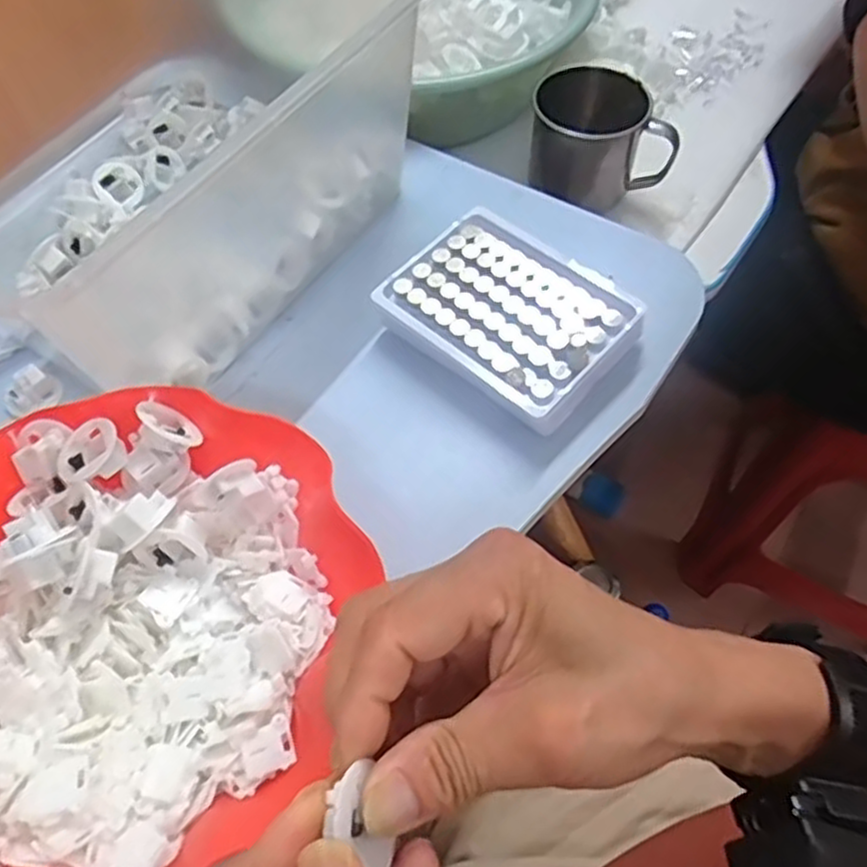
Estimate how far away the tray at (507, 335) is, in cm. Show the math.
Opposite edges: (422, 250), (603, 376)
Physical size ≈ 13.1 cm
Apparent size = sqrt((603 - 422)^2 + (376 - 250)^2) = 221 px
Focal length ≈ 730 px
Depth = focal length * physical size / apparent size = 730 * 13.1 / 221 = 43.3 cm
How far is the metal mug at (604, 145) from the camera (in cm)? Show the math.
Opposite edges: (530, 140), (680, 140)
Physical size ≈ 11.1 cm
Apparent size = 680 - 530 = 150 px
Depth = focal length * physical size / apparent size = 730 * 11.1 / 150 = 54.0 cm
